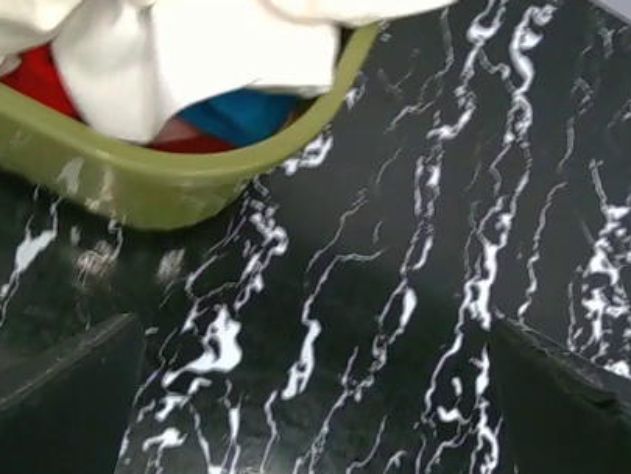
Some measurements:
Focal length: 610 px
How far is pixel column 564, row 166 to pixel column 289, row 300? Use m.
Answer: Somewhere around 0.257 m.
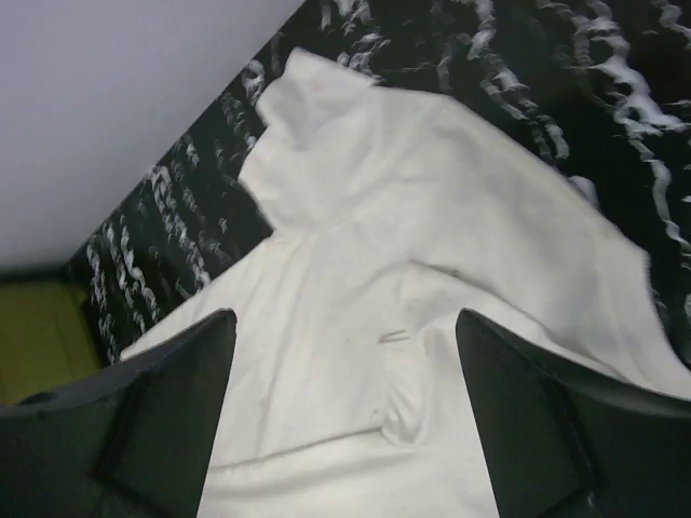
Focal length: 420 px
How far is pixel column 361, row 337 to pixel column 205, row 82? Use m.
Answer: Somewhere around 0.320 m.
